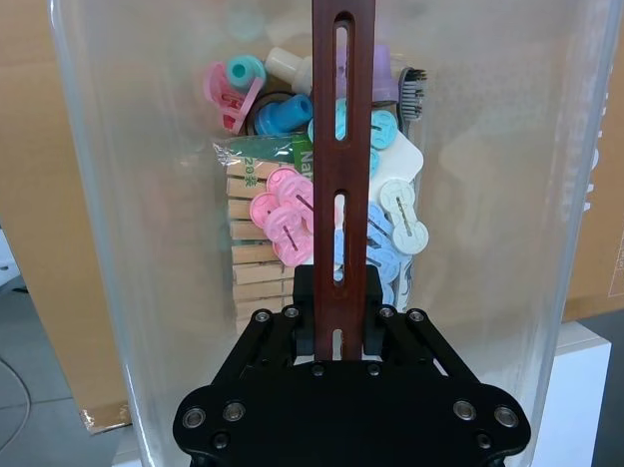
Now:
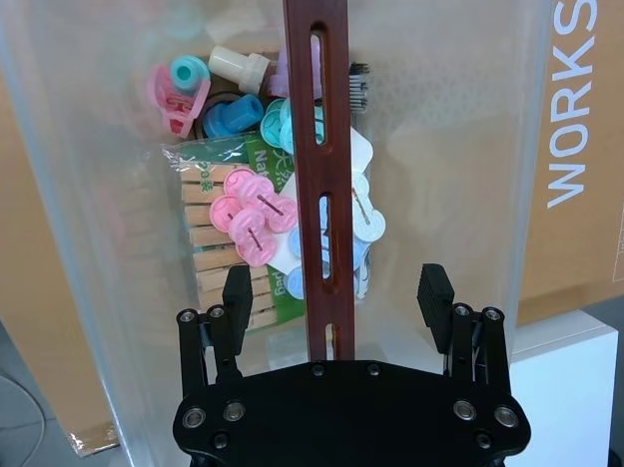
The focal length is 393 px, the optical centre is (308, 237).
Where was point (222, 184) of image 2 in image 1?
[265, 181]
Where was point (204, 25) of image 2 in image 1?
[264, 26]
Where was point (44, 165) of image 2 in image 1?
[91, 148]
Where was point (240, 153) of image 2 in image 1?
[286, 152]
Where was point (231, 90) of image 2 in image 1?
[283, 90]
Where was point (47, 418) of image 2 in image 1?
[33, 401]
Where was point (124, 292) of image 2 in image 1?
[154, 278]
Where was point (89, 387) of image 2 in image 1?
[110, 368]
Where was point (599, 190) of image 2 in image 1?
[603, 210]
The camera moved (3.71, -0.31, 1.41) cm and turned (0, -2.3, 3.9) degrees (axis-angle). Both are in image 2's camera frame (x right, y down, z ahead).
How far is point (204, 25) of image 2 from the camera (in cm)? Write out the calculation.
In image 1: (264, 26)
Lens distortion: small
Corrected for the turn = (264, 26) rotated by (0, 2.3, -3.9) degrees = (266, 30)
Disparity in x = 266 - 204 = 62 px
Pixels from centre = 266 - 308 = -42 px
Depth = (focal length * move right - pixels from centre * move ahead) / disparity = (393 * 3.71 - (-42) * 1.41) / 62 = (1458.03 - (-59.22)) / 62 = 1517.25 / 62 = 24.5 cm
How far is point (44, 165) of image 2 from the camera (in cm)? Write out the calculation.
In image 1: (91, 148)
Lens distortion: small
Corrected for the turn = (91, 148) rotated by (0, 2.3, -3.9) degrees = (106, 164)
Disparity in x = 106 - 44 = 62 px
Pixels from centre = 106 - 308 = -202 px
Depth = (focal length * move right - pixels from centre * move ahead) / disparity = (393 * 3.71 - (-202) * 1.41) / 62 = (1458.03 - (-284.82)) / 62 = 1742.85 / 62 = 28.1 cm
